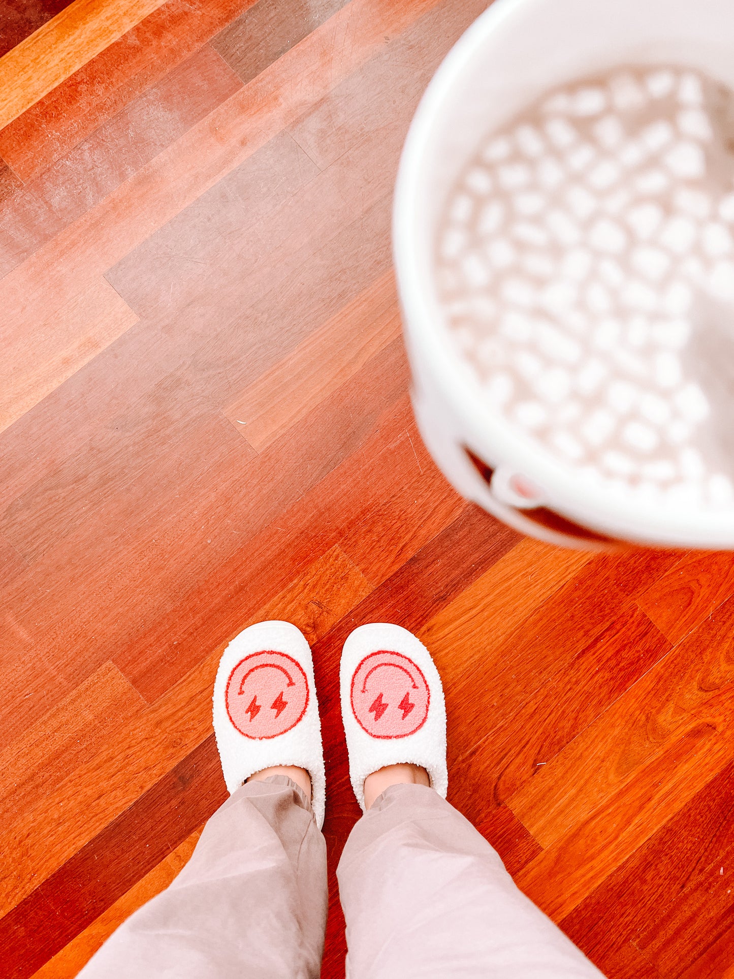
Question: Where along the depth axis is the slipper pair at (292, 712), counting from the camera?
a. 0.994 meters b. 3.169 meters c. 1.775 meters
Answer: a.

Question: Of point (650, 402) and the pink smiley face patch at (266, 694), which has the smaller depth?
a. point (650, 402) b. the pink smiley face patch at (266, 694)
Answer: a.

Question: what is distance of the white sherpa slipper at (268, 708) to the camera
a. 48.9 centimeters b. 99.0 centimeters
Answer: b.

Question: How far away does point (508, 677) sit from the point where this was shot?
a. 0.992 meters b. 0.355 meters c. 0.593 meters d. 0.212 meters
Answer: a.

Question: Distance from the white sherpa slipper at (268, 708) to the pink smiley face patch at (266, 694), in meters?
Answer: 0.013 meters

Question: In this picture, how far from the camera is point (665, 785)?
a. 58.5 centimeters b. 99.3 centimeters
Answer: b.

